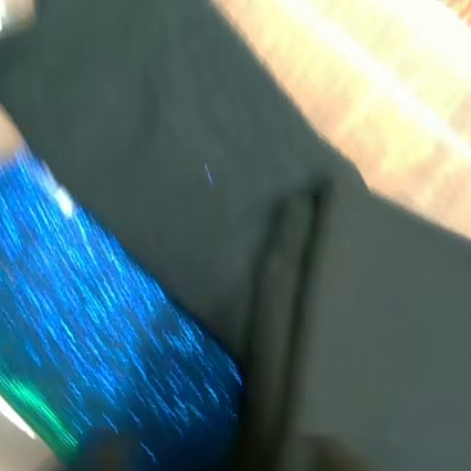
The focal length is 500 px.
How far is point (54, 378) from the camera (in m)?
0.24
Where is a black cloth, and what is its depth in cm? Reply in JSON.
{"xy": [380, 321], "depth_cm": 24.6}
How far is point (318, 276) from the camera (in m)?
0.24
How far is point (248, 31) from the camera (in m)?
0.31
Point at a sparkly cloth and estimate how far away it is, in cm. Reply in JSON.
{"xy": [12, 274], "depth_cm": 24.0}
